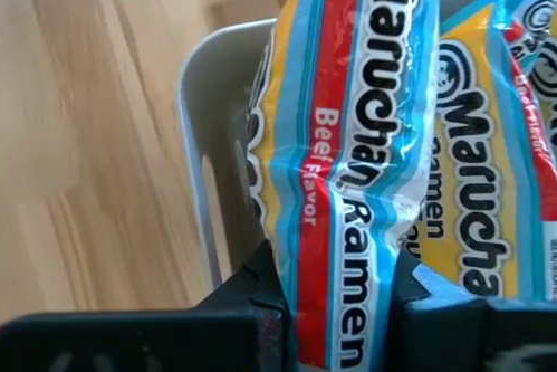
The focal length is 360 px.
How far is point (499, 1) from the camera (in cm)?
11.0
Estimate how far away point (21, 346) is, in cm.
3.5
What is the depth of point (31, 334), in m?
0.04
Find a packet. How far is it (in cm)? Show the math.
Position in the image: (343, 96)
Edge pixels: (248, 166), (426, 174)
Span in the image = √((426 - 248)² + (174 - 166)²) = 178 px
Actual span ≈ 3.3 cm
Depth = focal length × actual span / span in the image = 360 × 3.3 / 178 = 6.7 cm
